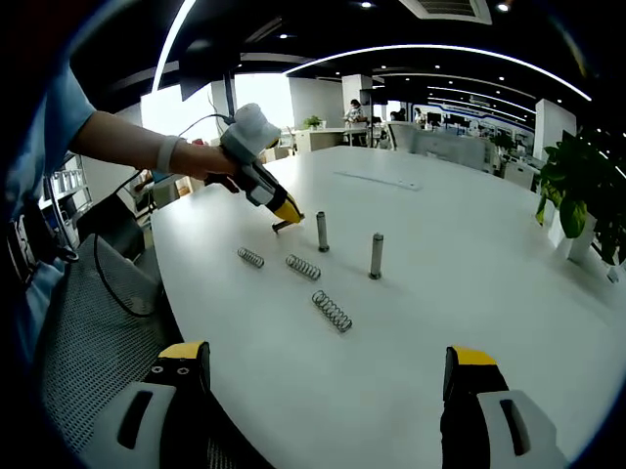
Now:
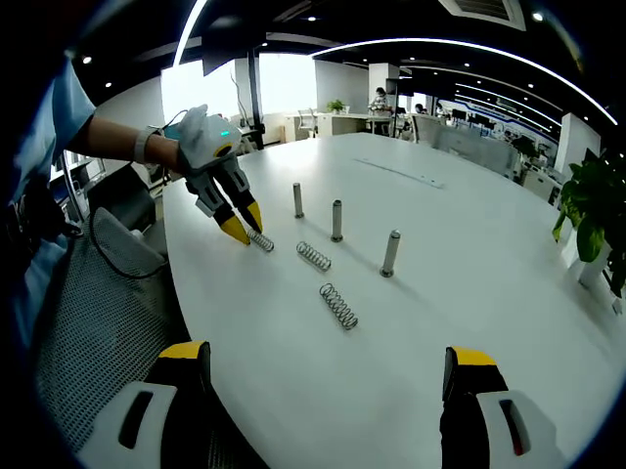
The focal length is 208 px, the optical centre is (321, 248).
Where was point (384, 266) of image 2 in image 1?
[372, 269]
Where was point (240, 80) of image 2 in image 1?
[217, 103]
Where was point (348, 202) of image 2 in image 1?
[331, 213]
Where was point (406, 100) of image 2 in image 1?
[381, 109]
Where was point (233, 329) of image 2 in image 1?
[231, 343]
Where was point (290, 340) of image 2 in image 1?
[289, 348]
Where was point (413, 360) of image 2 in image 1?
[410, 353]
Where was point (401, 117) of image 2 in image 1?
[377, 127]
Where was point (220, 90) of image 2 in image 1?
[199, 113]
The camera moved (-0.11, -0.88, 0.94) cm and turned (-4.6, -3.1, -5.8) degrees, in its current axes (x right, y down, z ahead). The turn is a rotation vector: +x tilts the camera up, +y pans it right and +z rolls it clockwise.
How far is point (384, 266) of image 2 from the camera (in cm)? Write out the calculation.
Same point in image 1: (372, 269)
Lens distortion: small
With the camera's turn undone = (372, 269) rotated by (4.6, 3.1, 5.8) degrees = (382, 258)
Parallax in y = 258 - 266 = -8 px, too small to triangulate
Depth by eye ~ 23.2 cm
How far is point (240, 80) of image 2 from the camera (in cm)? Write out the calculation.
Same point in image 1: (217, 103)
Lens distortion: too large to triangulate
Depth by eye ~ 271.9 cm
